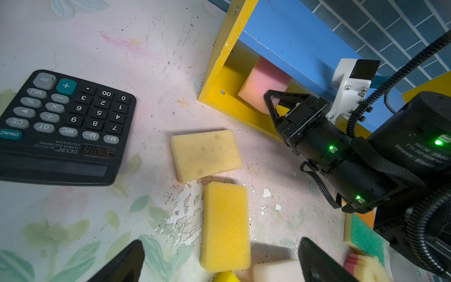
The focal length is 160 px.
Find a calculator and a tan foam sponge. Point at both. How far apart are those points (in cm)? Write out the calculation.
Calculator: at (66, 119), depth ≈ 19.2 cm
Tan foam sponge: at (205, 154), depth ≈ 25.9 cm
Offset in the image plane ≈ 16.7 cm
Depth offset = 25.9 − 19.2 = 6.7 cm
Straight-line distance = √(offset in the image plane² + depth offset²) = √(16.7² + 6.7²) = 18.0 cm
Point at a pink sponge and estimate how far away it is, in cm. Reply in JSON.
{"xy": [266, 77], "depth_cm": 26.3}
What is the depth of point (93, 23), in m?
0.268
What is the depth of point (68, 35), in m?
0.246
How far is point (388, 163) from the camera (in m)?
0.136
